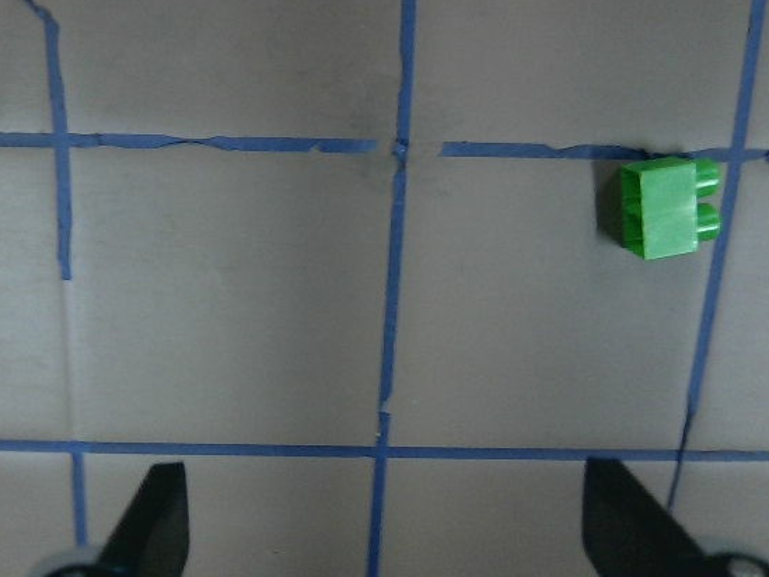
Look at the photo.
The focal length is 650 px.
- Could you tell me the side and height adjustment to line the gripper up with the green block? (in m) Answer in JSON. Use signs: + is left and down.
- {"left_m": -0.210, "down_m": -0.047}
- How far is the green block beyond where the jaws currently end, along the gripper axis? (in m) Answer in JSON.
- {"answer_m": 0.281}
